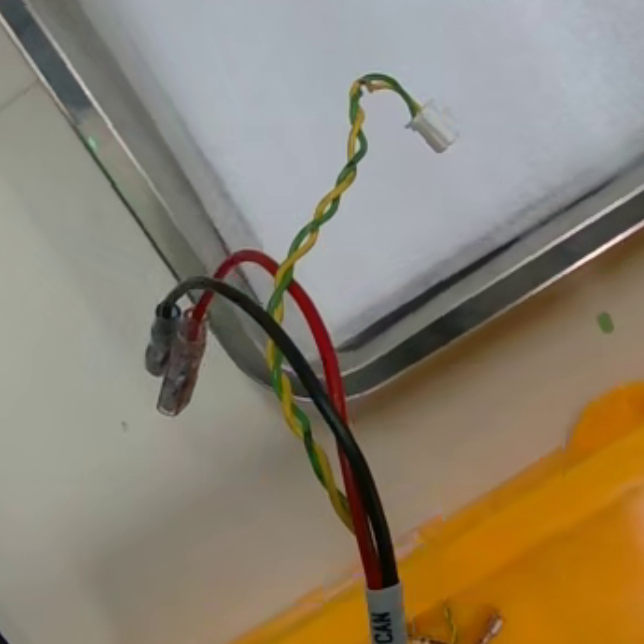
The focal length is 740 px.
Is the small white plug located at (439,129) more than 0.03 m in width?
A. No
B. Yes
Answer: A. No
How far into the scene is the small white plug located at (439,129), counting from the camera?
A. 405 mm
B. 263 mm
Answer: B. 263 mm
